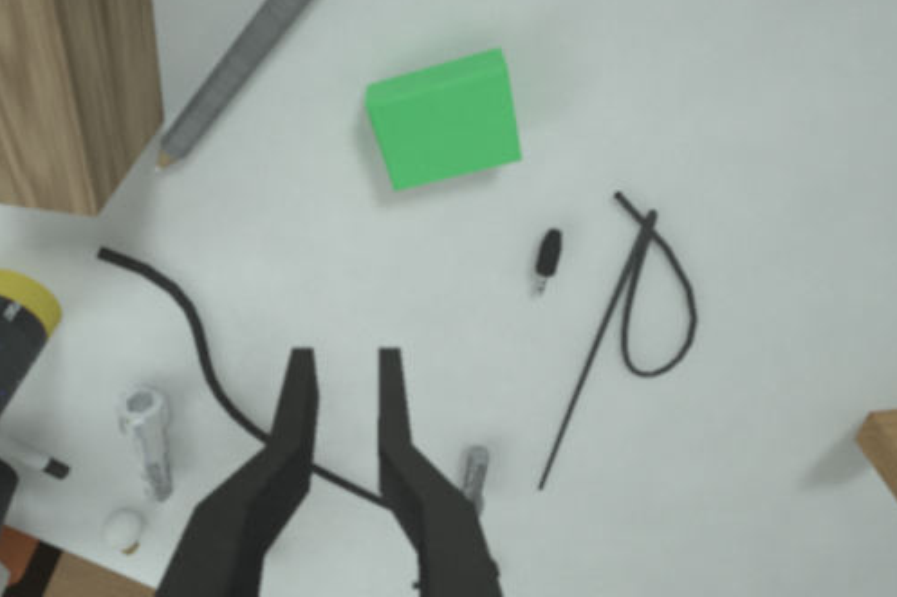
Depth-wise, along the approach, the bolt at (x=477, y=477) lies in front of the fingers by 7.7 cm.
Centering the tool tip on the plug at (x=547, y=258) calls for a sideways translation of 7.7 cm to the right.
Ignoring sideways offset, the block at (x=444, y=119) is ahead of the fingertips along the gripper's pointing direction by 7.8 cm.
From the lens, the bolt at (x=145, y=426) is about 29.2 cm away.
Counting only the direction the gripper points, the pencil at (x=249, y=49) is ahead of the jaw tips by 8.8 cm.
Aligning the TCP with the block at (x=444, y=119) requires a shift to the right.
